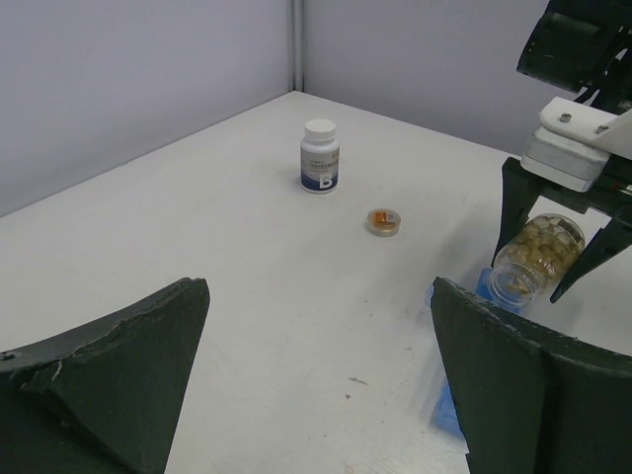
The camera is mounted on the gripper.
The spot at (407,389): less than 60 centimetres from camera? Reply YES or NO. YES
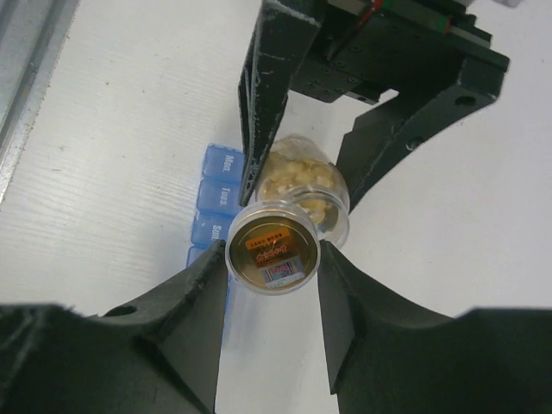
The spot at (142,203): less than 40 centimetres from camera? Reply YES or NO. YES
